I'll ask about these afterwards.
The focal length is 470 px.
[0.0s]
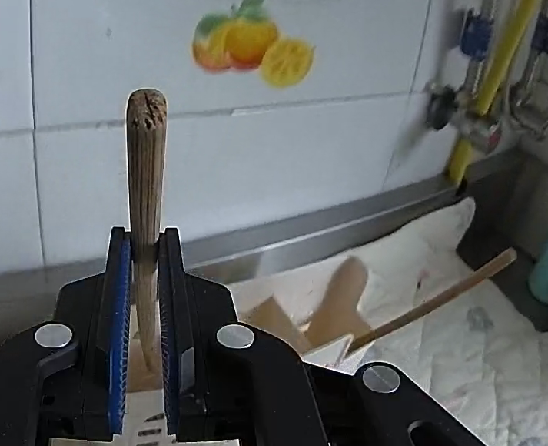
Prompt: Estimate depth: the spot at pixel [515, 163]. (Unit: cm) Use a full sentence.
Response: The depth at the spot at pixel [515, 163] is 63 centimetres.

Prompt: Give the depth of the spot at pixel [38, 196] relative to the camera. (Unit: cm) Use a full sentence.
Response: From the viewpoint of this photo, the spot at pixel [38, 196] is 28 centimetres away.

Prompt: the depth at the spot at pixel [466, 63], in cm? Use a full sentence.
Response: From the viewpoint of this photo, the spot at pixel [466, 63] is 46 centimetres away.

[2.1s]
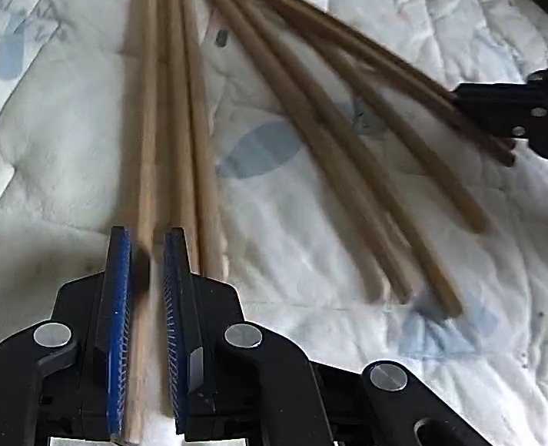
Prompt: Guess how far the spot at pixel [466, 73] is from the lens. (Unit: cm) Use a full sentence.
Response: The range from the camera to the spot at pixel [466, 73] is 26 centimetres.

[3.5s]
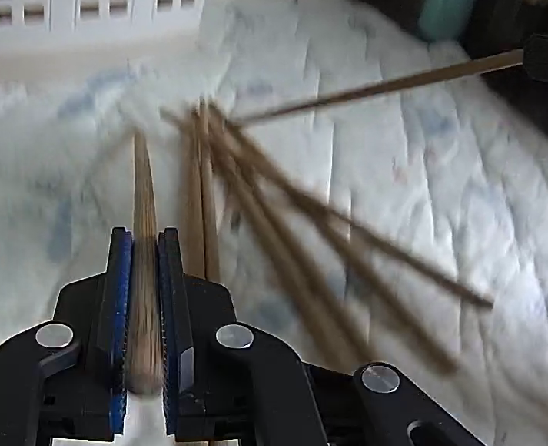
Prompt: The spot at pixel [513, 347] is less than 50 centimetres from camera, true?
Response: Yes.

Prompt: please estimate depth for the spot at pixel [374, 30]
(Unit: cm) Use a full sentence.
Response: The spot at pixel [374, 30] appears at a camera distance of 52 centimetres.

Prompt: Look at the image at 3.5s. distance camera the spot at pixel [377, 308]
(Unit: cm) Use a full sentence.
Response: The spot at pixel [377, 308] is at a depth of 25 centimetres.

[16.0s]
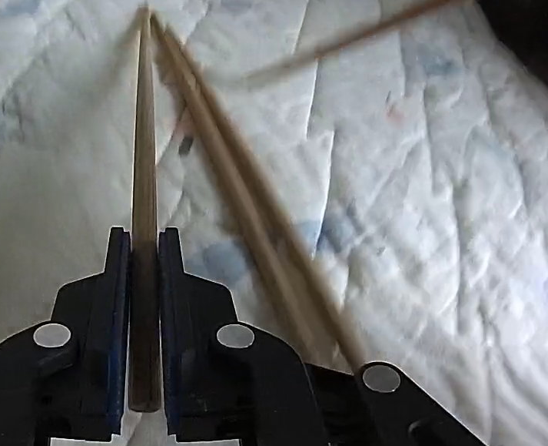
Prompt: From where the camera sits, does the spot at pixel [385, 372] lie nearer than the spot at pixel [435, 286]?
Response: Yes.

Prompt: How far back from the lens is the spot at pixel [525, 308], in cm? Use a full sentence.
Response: The estimated depth of the spot at pixel [525, 308] from the camera is 22 centimetres.

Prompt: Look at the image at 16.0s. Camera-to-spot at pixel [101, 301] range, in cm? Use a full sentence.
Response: The distance between the lens and the spot at pixel [101, 301] is 9 centimetres.

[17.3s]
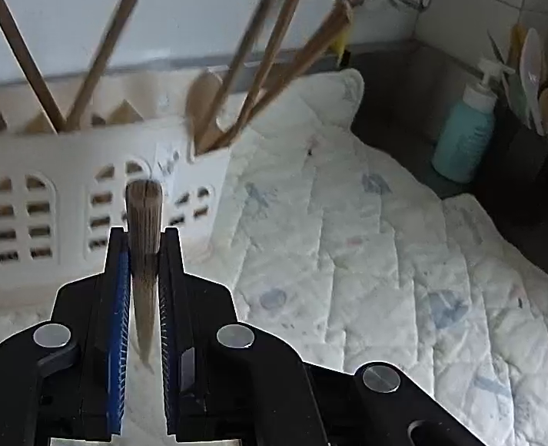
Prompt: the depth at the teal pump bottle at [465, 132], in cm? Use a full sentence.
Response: Looking through the camera, the teal pump bottle at [465, 132] is about 57 centimetres away.

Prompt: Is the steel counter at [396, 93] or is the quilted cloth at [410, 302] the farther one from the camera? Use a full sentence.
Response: Given the steel counter at [396, 93] and the quilted cloth at [410, 302], the farther one from the lens is the steel counter.

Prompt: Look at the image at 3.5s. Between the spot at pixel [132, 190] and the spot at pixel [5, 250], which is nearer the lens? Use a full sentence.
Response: The nearer to the camera, of the spot at pixel [5, 250] and the spot at pixel [132, 190], is the spot at pixel [5, 250].

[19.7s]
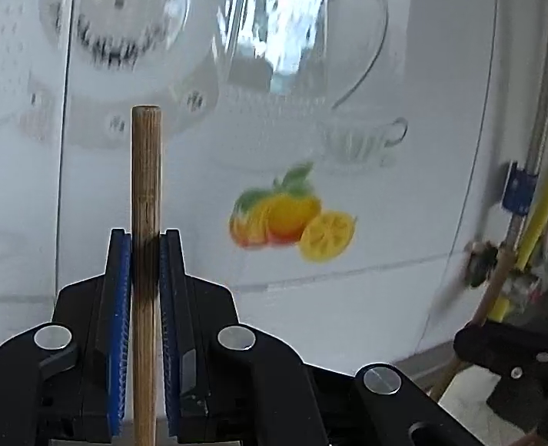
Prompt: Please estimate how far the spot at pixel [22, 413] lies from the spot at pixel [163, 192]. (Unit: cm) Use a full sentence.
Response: The direct distance between the spot at pixel [22, 413] and the spot at pixel [163, 192] works out to 20 centimetres.

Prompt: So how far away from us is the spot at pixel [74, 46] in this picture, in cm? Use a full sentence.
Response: The spot at pixel [74, 46] is at a depth of 20 centimetres.

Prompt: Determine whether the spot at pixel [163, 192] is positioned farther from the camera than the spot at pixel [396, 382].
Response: Yes.

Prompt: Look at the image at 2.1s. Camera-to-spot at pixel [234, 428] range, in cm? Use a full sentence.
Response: The spot at pixel [234, 428] lies at roughly 8 centimetres from the camera.

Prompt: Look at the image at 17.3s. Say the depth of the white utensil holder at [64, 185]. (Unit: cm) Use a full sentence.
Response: The white utensil holder at [64, 185] has a depth from the camera of 26 centimetres.

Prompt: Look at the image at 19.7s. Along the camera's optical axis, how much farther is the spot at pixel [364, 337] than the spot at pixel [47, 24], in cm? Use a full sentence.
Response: The additional distance from the camera to the spot at pixel [364, 337], beyond the spot at pixel [47, 24], is 21 centimetres.

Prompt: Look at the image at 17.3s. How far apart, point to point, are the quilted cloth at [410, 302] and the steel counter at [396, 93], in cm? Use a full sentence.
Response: The distance from the quilted cloth at [410, 302] to the steel counter at [396, 93] is 38 centimetres.

